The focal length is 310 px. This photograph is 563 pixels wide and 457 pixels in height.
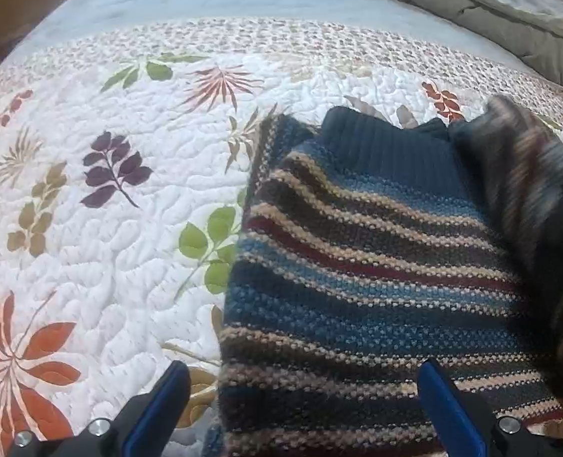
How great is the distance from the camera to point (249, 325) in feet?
0.41

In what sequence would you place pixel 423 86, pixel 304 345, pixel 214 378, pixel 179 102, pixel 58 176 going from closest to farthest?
1. pixel 304 345
2. pixel 214 378
3. pixel 58 176
4. pixel 179 102
5. pixel 423 86

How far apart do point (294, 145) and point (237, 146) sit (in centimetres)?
6.9

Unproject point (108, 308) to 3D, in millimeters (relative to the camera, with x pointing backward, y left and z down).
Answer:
(-176, 116, 49)

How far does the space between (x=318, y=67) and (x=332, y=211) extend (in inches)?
9.75

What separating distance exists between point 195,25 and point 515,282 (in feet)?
1.79

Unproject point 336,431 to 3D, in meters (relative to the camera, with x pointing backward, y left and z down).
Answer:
(-0.113, -0.024, 0.089)

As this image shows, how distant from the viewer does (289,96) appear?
30.0 cm

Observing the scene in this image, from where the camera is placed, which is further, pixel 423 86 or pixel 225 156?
pixel 423 86

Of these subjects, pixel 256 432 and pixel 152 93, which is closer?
pixel 256 432

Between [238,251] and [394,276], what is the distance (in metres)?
0.09

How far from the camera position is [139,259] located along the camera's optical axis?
19.8cm

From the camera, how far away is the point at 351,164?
208 millimetres

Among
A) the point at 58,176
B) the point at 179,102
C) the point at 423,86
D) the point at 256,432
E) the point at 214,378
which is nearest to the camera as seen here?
the point at 256,432

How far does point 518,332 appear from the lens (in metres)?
0.15

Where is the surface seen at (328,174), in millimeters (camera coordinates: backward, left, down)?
(-195, -30, -35)

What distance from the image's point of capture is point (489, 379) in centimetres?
13.3

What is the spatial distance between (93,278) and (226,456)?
0.15 metres

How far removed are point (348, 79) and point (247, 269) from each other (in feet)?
0.95

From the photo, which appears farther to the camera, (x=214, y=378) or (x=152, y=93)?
(x=152, y=93)

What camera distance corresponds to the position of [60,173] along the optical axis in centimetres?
22.8

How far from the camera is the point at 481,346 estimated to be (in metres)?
0.15

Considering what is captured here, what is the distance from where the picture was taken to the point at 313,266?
16.3cm
